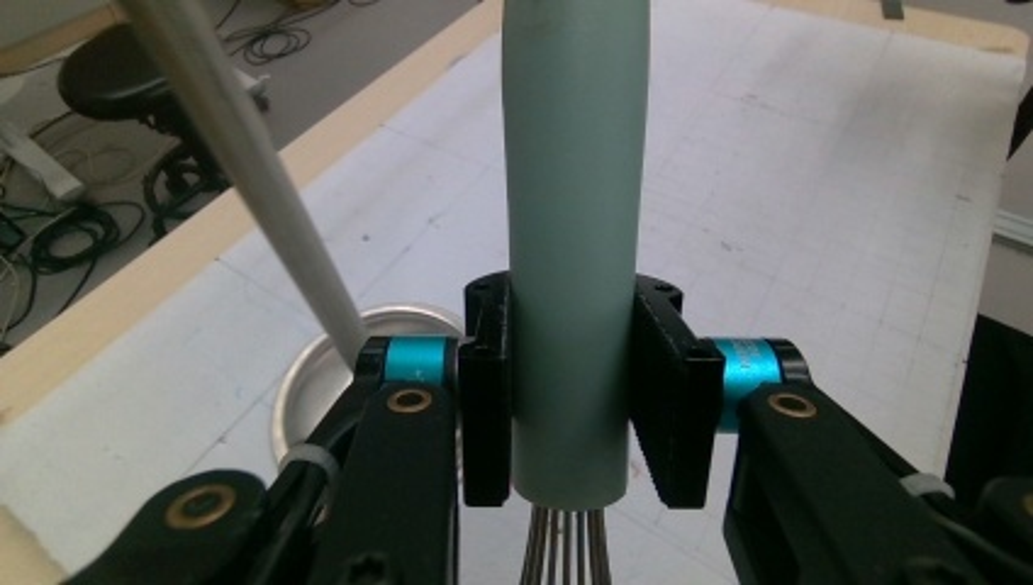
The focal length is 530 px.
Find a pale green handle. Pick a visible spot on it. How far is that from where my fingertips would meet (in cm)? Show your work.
Where the fingertips would meet: at (564, 322), depth ≈ 11.2 cm
Pale green handle: at (576, 42), depth ≈ 7.9 cm
Ahead = object depth − fingertip depth = 7.9 − 11.2 = -3.3 cm
Right of the fingertips ≈ -0.1 cm
Down from the fingertips ≈ -4.4 cm
Distance = √(ahead² + right² + down²) = √((-3.3)² + (-0.1)² + (-4.4)²) = 5.5 cm
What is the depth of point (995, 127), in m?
0.467
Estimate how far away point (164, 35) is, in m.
0.142
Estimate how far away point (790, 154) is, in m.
0.459
